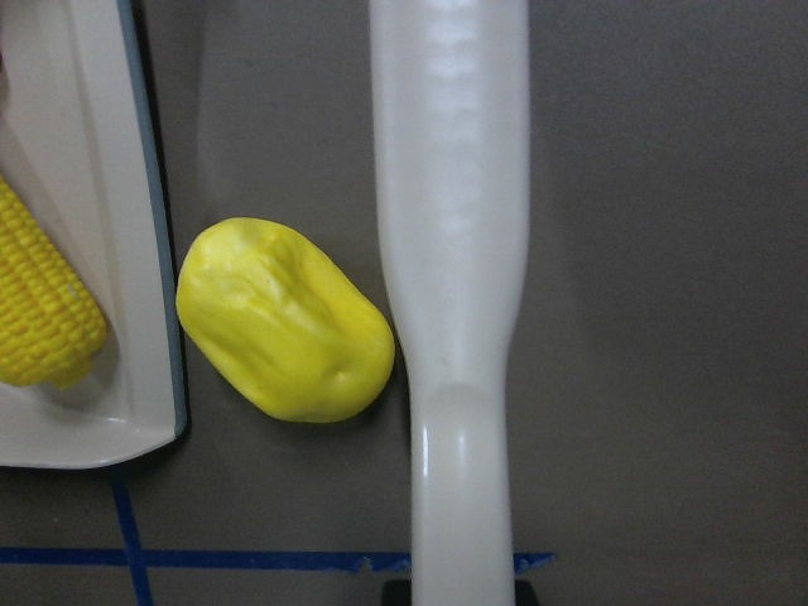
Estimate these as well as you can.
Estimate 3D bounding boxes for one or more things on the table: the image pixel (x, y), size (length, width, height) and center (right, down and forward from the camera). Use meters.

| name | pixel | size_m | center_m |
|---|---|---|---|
| yellow toy potato | [265, 306] | [0.087, 0.054, 0.050] | [-0.043, 0.007, 0.235] |

